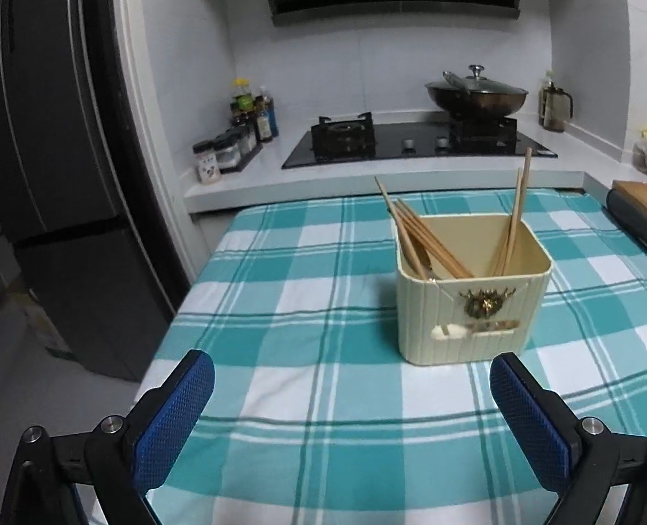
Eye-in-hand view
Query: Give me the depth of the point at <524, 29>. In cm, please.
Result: 85.6 centimeters, roughly.
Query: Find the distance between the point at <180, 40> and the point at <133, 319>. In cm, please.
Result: Best guess: 89.0 centimeters.
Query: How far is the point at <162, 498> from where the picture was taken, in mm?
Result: Looks like 246 millimeters.
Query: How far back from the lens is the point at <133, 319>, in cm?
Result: Around 99.2 centimeters.
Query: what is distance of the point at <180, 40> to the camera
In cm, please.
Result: About 70.4 centimeters from the camera.
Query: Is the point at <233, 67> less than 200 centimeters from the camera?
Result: yes
